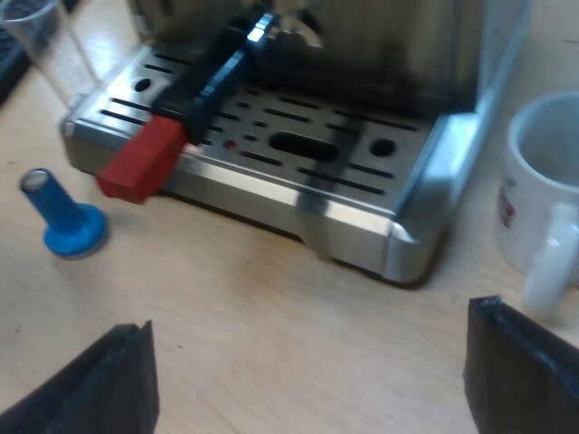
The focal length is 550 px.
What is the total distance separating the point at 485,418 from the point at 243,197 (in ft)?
1.034

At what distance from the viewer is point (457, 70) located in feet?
1.283

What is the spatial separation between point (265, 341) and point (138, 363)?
0.292m

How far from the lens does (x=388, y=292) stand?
39.0 centimetres

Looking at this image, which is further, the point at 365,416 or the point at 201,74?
the point at 365,416

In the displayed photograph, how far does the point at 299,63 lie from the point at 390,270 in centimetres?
19.2

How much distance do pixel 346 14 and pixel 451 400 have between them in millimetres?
270

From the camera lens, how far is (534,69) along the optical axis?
0.509 meters

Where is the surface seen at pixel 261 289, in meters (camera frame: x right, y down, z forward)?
(-0.026, 0.046, 0.407)

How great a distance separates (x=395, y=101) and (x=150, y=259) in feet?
0.745

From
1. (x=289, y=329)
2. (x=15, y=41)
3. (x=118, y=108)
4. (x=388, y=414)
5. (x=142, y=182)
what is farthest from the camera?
(x=15, y=41)

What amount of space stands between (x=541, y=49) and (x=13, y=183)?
50.9 centimetres

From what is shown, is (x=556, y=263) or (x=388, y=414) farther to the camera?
(x=388, y=414)

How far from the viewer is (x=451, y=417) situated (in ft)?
1.095

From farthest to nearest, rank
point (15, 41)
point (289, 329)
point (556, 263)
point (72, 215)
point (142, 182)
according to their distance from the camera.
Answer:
point (15, 41) → point (72, 215) → point (289, 329) → point (556, 263) → point (142, 182)

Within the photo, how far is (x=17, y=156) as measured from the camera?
53.9 cm

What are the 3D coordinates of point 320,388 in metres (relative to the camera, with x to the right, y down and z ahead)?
(0.015, 0.104, 0.356)

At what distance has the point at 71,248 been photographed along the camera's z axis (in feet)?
1.446

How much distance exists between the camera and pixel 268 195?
0.392 m

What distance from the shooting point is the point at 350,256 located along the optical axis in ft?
1.259

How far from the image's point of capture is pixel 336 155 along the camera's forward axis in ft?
1.322

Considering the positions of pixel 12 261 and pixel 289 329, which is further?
pixel 12 261

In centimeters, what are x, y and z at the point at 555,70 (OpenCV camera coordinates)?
(23.3, -14.2, 50.4)
